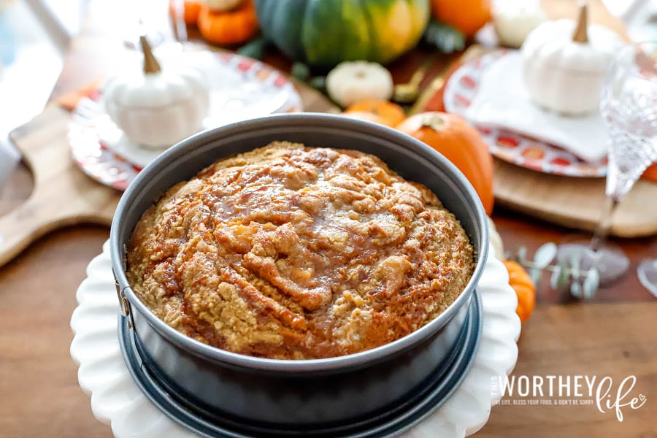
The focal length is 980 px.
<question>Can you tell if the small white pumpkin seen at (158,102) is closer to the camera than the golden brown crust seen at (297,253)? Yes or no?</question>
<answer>no</answer>
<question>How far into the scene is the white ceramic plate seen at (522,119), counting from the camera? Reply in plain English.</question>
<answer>88.5 cm or so.</answer>
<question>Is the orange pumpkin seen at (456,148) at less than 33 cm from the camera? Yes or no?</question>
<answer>no</answer>
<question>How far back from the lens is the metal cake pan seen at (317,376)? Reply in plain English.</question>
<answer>Its depth is about 56.8 cm.</answer>
